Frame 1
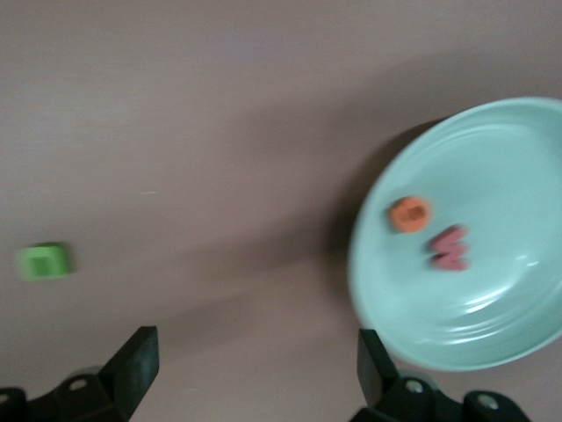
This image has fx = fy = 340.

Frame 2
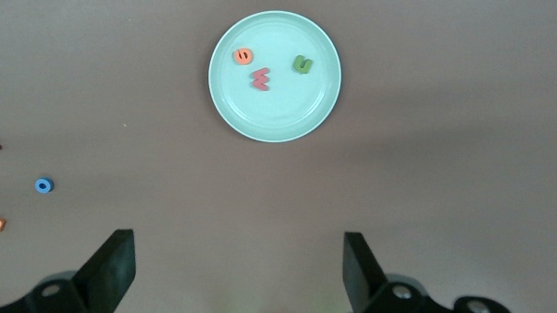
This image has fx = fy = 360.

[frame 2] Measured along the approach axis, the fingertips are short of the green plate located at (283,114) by forty-one centimetres.
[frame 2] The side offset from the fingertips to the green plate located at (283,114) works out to four centimetres right.
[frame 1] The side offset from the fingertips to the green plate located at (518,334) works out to twenty centimetres right.
